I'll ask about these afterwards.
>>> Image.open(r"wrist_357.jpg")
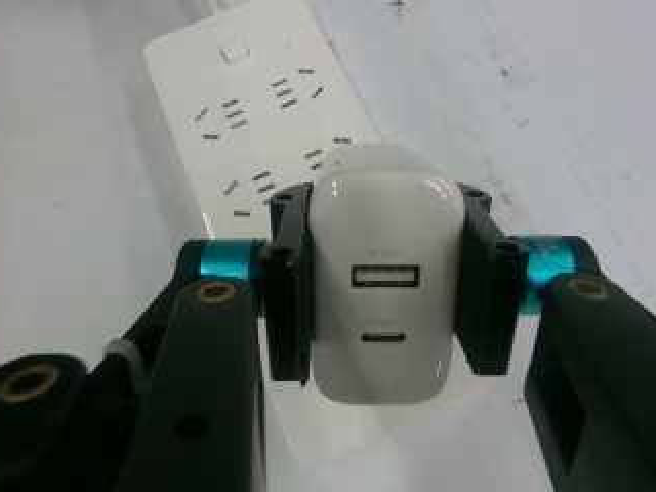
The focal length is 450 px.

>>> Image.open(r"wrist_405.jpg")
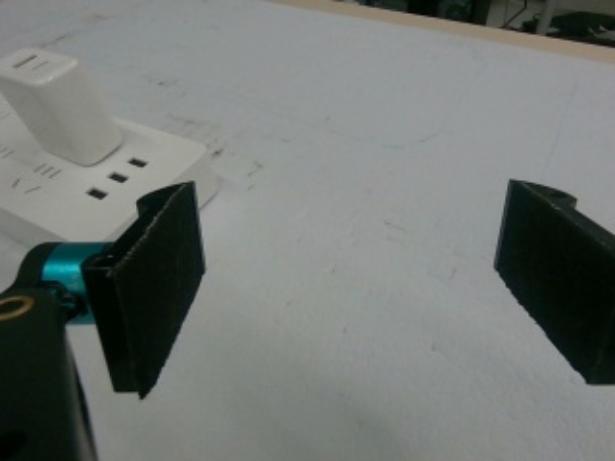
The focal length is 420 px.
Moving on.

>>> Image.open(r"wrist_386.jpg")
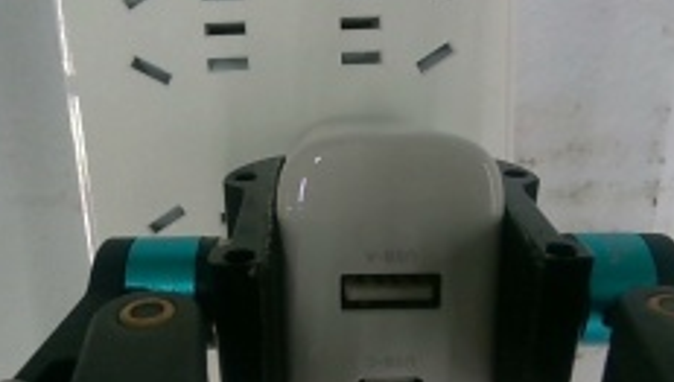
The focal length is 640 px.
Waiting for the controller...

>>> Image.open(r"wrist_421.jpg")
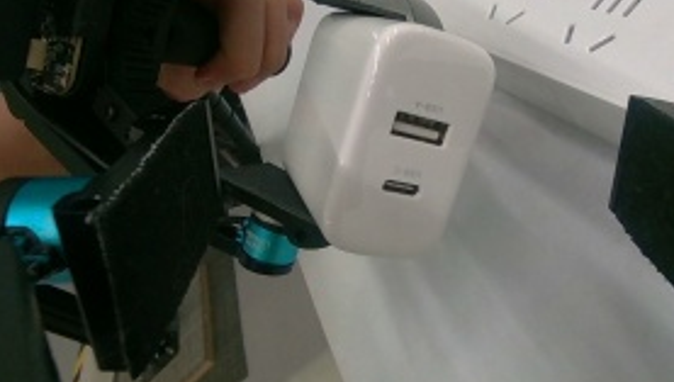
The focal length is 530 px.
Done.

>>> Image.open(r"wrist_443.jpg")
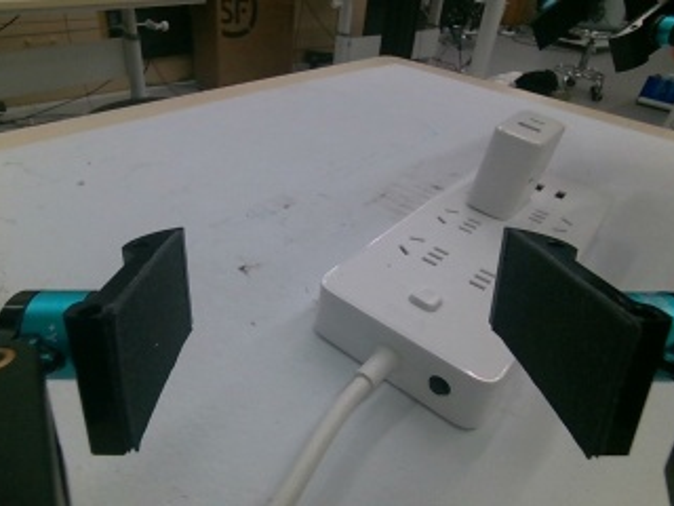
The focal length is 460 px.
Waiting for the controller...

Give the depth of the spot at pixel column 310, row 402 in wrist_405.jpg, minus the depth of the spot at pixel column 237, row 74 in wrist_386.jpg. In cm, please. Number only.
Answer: 4.1
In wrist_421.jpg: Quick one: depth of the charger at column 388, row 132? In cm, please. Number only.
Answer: 10.3
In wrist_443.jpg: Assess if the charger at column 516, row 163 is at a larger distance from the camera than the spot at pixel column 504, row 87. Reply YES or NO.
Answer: NO
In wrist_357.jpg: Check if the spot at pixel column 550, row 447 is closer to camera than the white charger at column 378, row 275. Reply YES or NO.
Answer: YES
